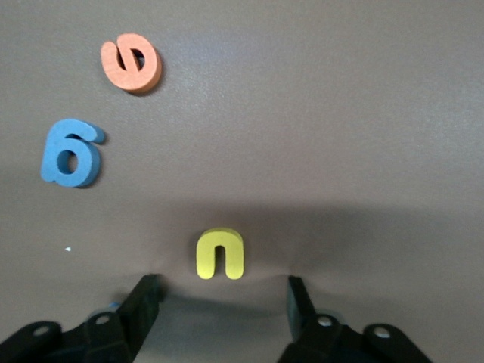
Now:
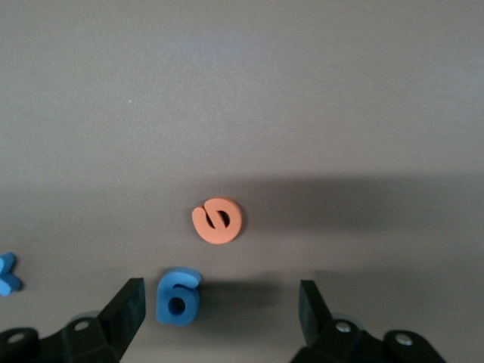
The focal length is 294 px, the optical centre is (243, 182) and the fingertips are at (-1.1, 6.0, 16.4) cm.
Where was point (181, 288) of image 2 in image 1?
[76, 140]
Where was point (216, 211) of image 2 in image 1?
[129, 48]
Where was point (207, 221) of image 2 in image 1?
[117, 61]
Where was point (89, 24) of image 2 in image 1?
out of view
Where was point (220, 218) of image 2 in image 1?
[132, 57]
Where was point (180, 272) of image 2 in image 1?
[76, 119]
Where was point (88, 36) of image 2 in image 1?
out of view
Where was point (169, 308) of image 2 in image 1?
[57, 163]
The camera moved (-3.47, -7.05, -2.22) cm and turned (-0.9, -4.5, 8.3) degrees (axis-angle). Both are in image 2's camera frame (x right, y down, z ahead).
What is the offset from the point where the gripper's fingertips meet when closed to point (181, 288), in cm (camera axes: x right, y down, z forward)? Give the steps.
Same point in image 1: (76, 140)
Lens distortion: small
Corrected for the turn = (76, 140) rotated by (0.9, 4.5, -8.3) degrees = (101, 159)
Parallax in y = 159 - 288 = -129 px
Pixels from centre = 159 - 182 = -23 px
Depth = (focal length * move down - pixels from centre * move ahead) / parallax = (294 * (-7.05) - (-23) * (-2.22)) / (-129) = (-2072.7 - 51.06) / (-129) = -2123.76 / (-129) = 16.5 cm
Right of the camera = (x - centre x) * depth / focal length = (181 - 243) * 16.5 / 294 = -3.5 cm
Down from the camera = (y - centre y) * depth / focal length = (288 - 182) * 16.5 / 294 = 5.9 cm
From the fingertips = (right, down, depth) - fingertips = (-3.5, 5.9, 16.5) - (-1.1, 6.0, 16.4) = (-2.4, -0.1, 0.1) cm
If I closed now, would that point be between the fingertips? maybe
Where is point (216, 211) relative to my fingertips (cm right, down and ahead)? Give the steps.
Same point in image 1: (129, 48)
Lens distortion: small
Corrected for the turn = (129, 48) rotated by (0.9, 4.5, -8.3) degrees = (136, 62)
Parallax in y = 62 - 211 = -149 px
Pixels from centre = 62 - 182 = -120 px
Depth = (focal length * move down - pixels from centre * move ahead) / parallax = (294 * (-7.05) - (-120) * (-2.22)) / (-149) = (-2072.7 - 266.4) / (-149) = -2339.1 / (-149) = 15.7 cm
Right of the camera = (x - centre x) * depth / focal length = (216 - 243) * 15.7 / 294 = -1.4 cm
Down from the camera = (y - centre y) * depth / focal length = (211 - 182) * 15.7 / 294 = 1.5 cm
From the fingertips = (right, down, depth) - fingertips = (-1.4, 1.5, 15.7) - (-1.1, 6.0, 16.4) = (-0.3, -4.5, -0.7) cm
If I closed now, would that point be between the fingertips? no
